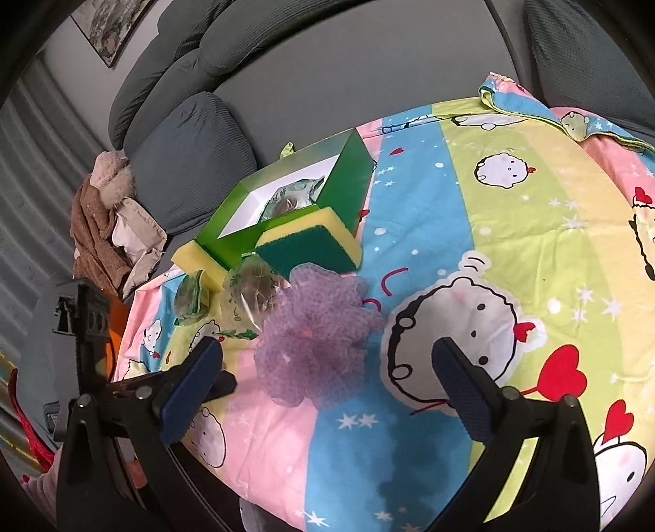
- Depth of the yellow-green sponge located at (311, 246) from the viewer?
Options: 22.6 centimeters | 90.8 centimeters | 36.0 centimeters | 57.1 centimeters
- 22.6 centimeters
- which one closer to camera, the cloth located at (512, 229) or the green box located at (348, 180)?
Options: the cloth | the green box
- the cloth
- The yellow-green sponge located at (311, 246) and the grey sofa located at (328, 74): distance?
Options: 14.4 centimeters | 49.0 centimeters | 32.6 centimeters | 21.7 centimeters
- 49.0 centimeters
